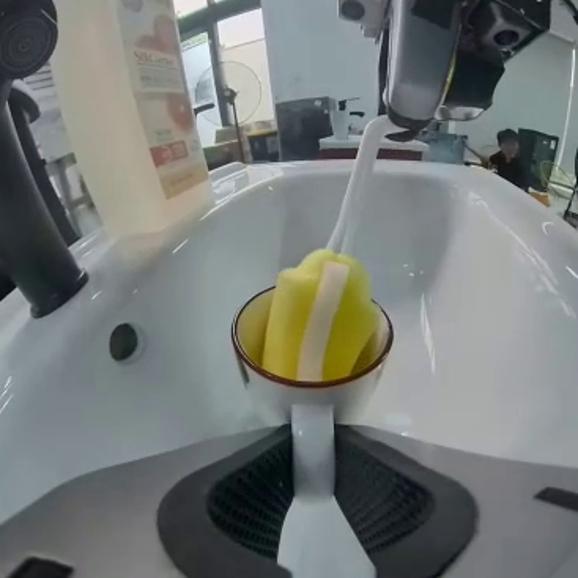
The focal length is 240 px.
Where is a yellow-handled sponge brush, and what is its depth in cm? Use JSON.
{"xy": [322, 317], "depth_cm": 10.8}
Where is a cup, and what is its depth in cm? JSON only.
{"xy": [312, 407], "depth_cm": 10.3}
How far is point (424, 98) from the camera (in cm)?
8.9
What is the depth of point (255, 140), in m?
2.79
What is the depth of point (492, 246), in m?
0.16
